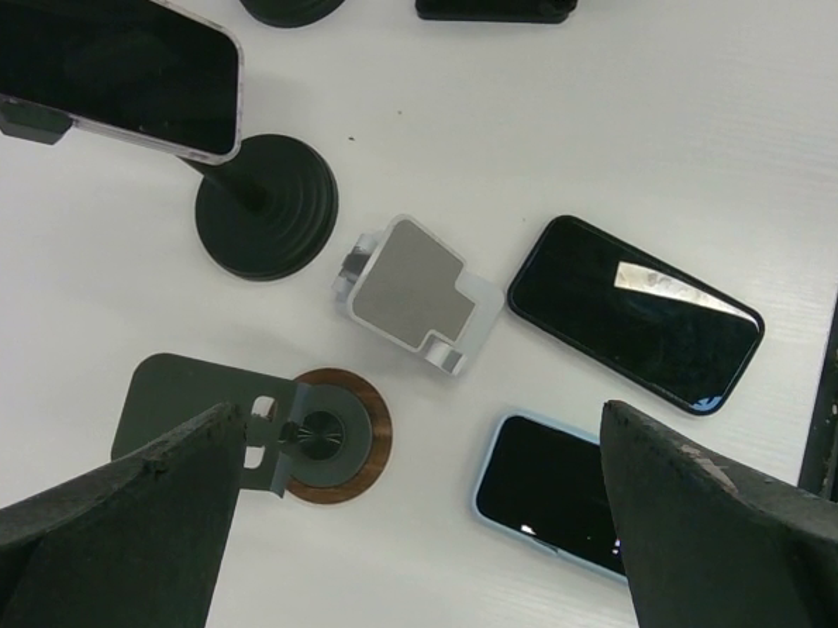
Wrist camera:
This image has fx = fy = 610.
Input: For someone looking through this camera's viewfinder, is the black phone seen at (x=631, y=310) on their right or left?
Output: Right
Input: Is the black phone closer to the left or right edge of the photo?
Output: Right
